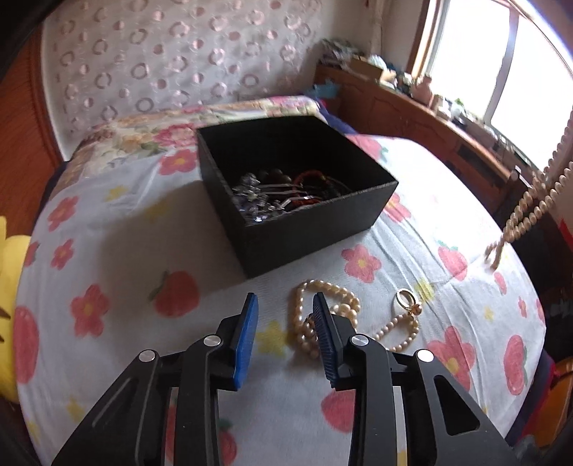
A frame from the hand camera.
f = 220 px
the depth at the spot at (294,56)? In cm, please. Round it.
145 cm

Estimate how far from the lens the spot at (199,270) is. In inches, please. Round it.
6 in

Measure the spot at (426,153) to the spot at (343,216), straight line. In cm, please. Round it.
37 cm

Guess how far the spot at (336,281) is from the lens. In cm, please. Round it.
16 cm

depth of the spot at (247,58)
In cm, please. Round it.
135 cm

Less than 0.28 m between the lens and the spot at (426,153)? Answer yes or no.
No

